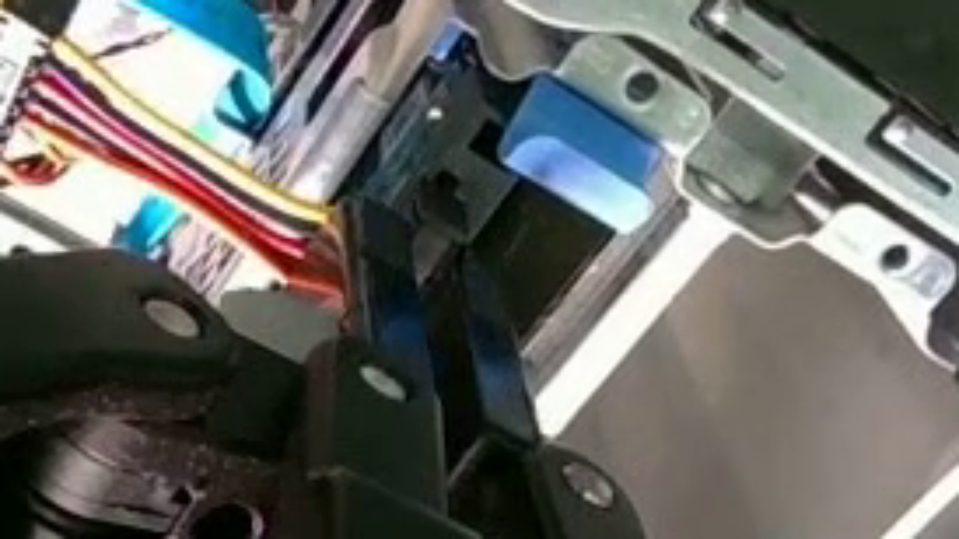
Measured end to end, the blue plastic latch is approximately 1.7 cm.
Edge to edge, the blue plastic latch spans 1.0 cm.
